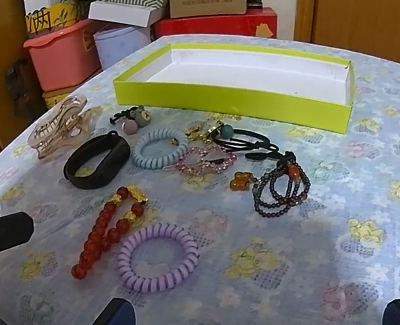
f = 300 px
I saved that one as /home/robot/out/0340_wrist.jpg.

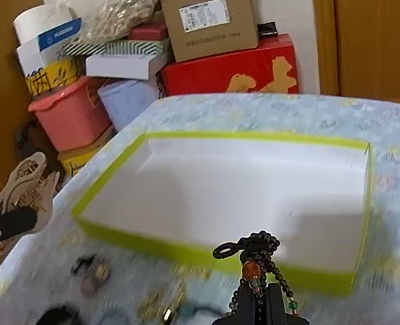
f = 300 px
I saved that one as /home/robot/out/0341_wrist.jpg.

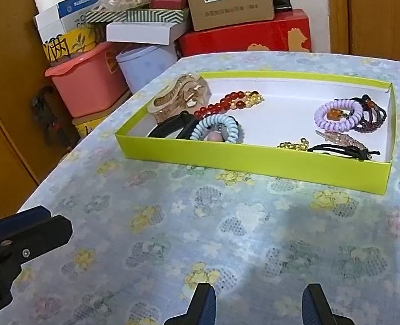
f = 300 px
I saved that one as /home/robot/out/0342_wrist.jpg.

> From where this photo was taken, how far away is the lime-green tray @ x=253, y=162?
The depth at the lime-green tray @ x=253, y=162 is 0.252 m.
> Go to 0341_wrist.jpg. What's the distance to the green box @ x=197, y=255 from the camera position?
From the look of it, the green box @ x=197, y=255 is 0.225 m from the camera.
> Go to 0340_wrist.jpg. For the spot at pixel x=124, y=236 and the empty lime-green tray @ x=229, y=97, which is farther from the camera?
Of the spot at pixel x=124, y=236 and the empty lime-green tray @ x=229, y=97, the more remote from the camera is the empty lime-green tray @ x=229, y=97.
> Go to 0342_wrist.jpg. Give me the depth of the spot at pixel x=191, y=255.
From where the picture was taken, the spot at pixel x=191, y=255 is about 0.212 m away.
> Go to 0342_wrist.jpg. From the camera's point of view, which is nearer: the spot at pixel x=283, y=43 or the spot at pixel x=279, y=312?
In the comparison between the spot at pixel x=283, y=43 and the spot at pixel x=279, y=312, the closer to the camera is the spot at pixel x=279, y=312.
